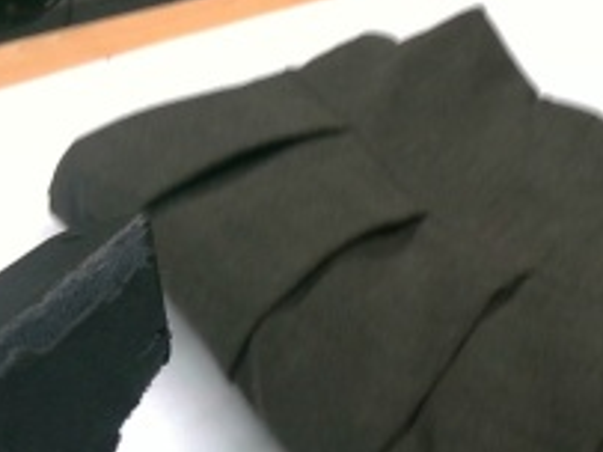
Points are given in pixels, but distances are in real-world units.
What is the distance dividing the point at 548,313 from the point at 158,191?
0.13 metres

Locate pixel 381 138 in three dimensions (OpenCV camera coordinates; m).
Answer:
(0.032, -0.035, 0.256)

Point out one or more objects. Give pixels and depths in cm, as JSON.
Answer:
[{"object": "pleated cloth", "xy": [509, 337], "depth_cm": 17.7}]

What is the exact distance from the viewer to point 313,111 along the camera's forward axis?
25.4 cm

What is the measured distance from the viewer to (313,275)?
0.20 m

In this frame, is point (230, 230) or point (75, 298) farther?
point (230, 230)

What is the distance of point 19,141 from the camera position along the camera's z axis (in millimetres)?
346

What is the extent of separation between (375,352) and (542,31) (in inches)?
14.96

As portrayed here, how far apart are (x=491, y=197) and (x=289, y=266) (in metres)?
0.09

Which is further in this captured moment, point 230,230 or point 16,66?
point 16,66

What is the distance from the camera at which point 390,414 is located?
16.9cm

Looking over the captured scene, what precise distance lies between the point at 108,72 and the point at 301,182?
8.88 inches

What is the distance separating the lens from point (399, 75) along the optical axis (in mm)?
282

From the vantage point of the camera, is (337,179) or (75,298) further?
(337,179)

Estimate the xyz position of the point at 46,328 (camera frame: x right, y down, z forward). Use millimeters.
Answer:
(-25, 10, 70)

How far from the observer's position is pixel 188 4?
21.31 inches

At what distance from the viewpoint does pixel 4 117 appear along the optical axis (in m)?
0.36

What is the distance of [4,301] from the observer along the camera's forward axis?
0.232ft
